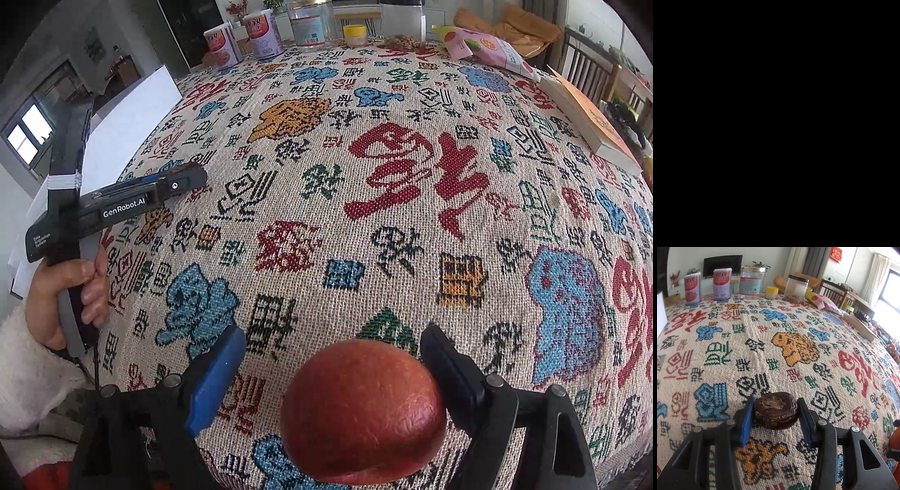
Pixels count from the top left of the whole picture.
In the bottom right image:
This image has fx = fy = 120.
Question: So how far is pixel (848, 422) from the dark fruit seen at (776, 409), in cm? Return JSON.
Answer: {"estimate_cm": 11.5}

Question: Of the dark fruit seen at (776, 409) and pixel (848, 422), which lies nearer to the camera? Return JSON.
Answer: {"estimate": "dark fruit seen at (776, 409)"}

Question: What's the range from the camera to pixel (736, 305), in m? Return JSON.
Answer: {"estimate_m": 0.299}

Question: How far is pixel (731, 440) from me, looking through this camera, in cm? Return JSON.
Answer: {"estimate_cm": 6.1}

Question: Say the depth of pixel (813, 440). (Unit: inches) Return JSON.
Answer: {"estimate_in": 2.5}

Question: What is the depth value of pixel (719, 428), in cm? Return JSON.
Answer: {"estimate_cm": 6.6}

